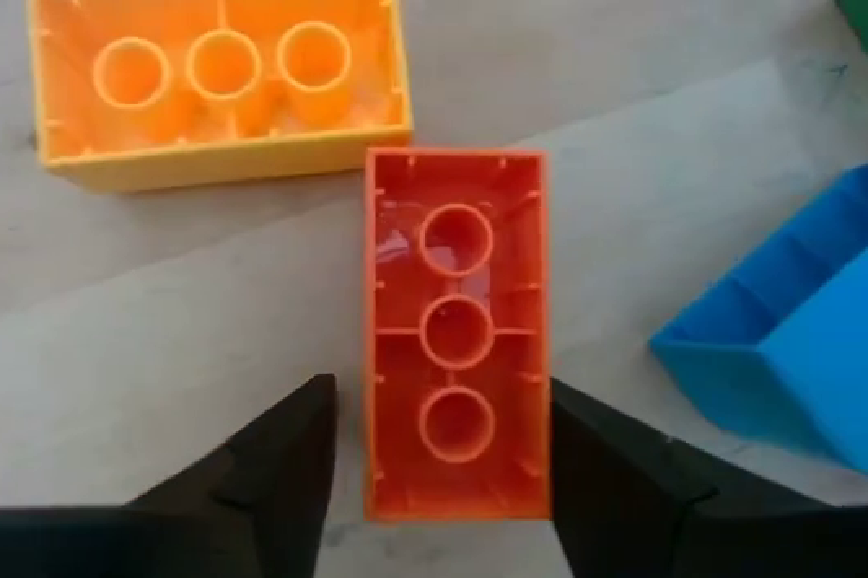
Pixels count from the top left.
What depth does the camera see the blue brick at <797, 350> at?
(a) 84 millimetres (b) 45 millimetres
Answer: a
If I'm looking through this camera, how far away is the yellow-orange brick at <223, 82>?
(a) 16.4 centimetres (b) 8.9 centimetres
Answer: b
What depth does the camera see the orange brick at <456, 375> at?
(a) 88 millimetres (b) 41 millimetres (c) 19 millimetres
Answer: a
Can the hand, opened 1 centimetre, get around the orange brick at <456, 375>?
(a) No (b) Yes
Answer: a
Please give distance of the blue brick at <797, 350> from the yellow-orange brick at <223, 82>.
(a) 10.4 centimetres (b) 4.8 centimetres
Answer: a
